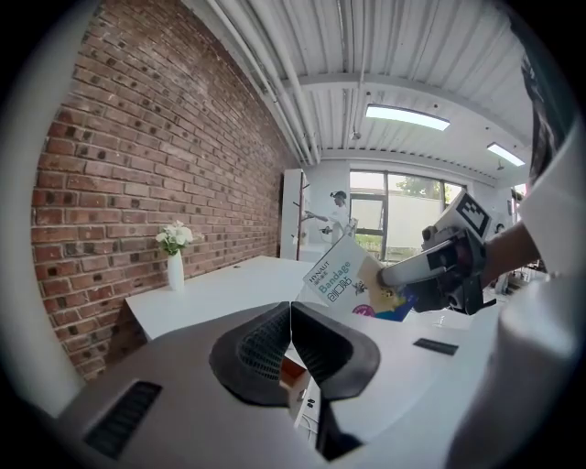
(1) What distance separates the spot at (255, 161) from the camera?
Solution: 1.26 m
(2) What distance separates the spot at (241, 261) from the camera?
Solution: 1.21 m
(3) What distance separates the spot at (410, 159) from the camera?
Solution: 2.28 m
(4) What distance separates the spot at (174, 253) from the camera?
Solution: 0.51 m
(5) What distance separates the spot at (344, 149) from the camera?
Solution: 2.71 m
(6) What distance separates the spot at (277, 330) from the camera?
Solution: 0.08 m
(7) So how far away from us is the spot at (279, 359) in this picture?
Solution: 0.08 m
